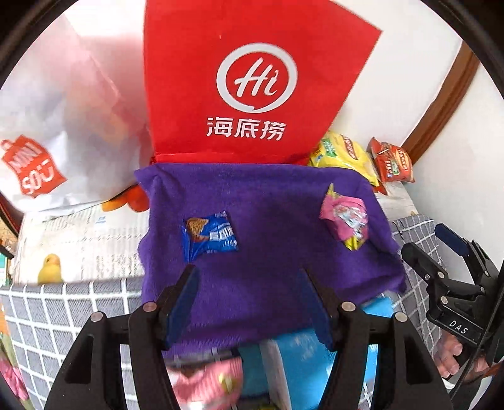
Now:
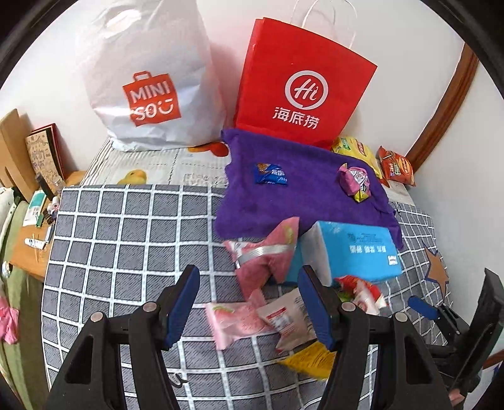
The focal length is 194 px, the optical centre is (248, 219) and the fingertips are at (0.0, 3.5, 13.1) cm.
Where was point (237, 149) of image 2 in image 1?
[153, 205]
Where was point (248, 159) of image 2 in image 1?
[172, 216]
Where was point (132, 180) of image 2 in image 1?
[49, 270]
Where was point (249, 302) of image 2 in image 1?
out of view
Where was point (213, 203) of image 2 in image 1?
[130, 309]
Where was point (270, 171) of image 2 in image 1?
[208, 235]
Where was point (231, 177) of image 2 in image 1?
[146, 262]
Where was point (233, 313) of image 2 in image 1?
out of view
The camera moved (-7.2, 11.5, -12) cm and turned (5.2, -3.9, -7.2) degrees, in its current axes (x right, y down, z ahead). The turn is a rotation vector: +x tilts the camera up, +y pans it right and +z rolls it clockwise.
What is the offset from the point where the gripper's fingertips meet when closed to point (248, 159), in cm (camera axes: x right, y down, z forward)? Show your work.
In image 1: (172, 216)
Lens distortion: small
Without the rotation = (172, 216) rotated by (-5.2, 3.9, 7.2) degrees = (187, 225)
Disparity in y = 225 - 159 = 66 px
Pixels from centre = 225 - 219 = 6 px
Depth = (focal length * move down - pixels from centre * move ahead) / disparity = (194 * 11.5 - 6 * (-12)) / 66 = (2231 - (-72)) / 66 = 2303 / 66 = 34.9 cm
Right of the camera ~ 0.0 cm
Down from the camera ~ -11.1 cm
Offset = (right, down, depth) - fingertips = (0.0, -11.1, 34.9) - (0.0, 3.5, 13.1) = (0.0, -14.6, 21.8) cm
Between the fingers? no
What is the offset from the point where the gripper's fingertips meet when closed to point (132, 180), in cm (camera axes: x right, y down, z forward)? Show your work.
In image 1: (49, 270)
Lens distortion: too large to triangulate
Depth ~ 27.8 cm
Right of the camera ~ -19.4 cm
Down from the camera ~ -6.5 cm
Offset = (right, down, depth) - fingertips = (-19.4, -6.5, 27.8) - (0.0, 3.5, 13.1) = (-19.4, -10.0, 14.7) cm
Between the fingers? no
